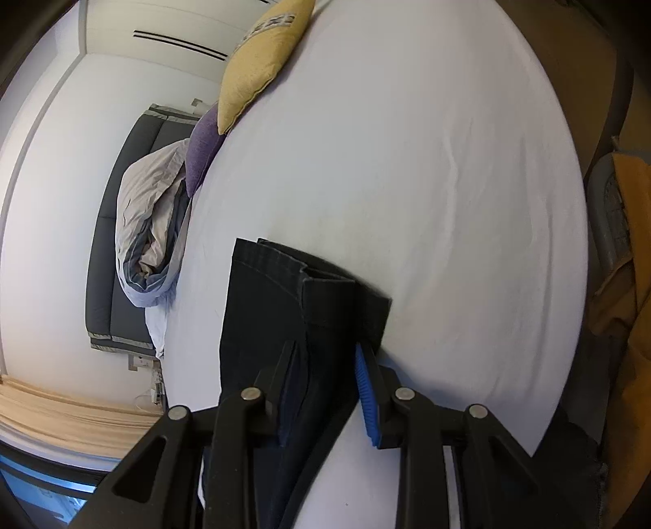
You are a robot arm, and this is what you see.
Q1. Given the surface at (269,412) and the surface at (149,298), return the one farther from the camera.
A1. That would be the surface at (149,298).

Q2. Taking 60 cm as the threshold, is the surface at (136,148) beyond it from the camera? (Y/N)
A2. Y

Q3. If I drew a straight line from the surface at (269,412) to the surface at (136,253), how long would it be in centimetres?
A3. I get 110.0 cm.

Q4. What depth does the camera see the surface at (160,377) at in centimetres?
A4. It's about 179.0 cm away.

